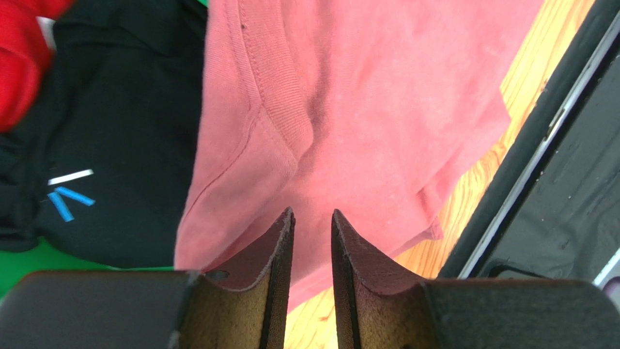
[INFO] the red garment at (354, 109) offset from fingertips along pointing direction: 2.2 inches
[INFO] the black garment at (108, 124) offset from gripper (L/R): 4.7 inches left
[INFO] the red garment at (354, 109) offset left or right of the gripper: 0.9 inches right
